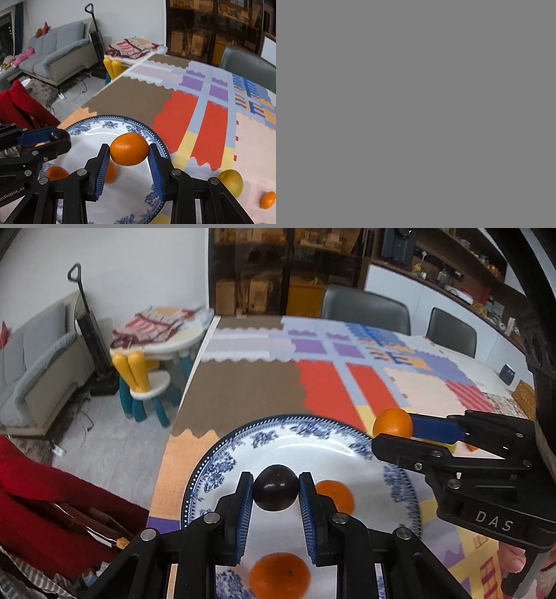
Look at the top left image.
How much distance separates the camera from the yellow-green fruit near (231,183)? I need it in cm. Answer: 12.0 cm.
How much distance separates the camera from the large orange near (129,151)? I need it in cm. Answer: 10.7 cm.
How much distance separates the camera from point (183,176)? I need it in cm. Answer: 7.2 cm.
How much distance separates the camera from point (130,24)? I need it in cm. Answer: 137.9 cm.
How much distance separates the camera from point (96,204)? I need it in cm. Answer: 14.5 cm.
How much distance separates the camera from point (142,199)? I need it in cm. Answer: 14.8 cm.
